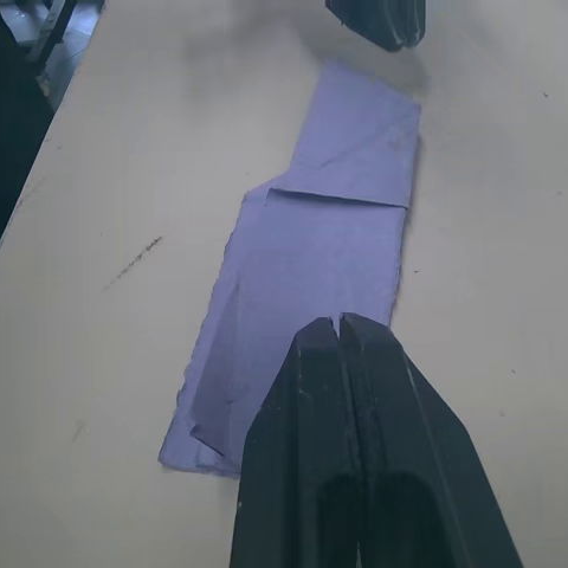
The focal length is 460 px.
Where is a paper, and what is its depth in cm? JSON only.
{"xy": [314, 247], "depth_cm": 12.4}
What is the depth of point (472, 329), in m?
0.112
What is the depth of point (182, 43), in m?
0.190
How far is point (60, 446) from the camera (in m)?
0.102
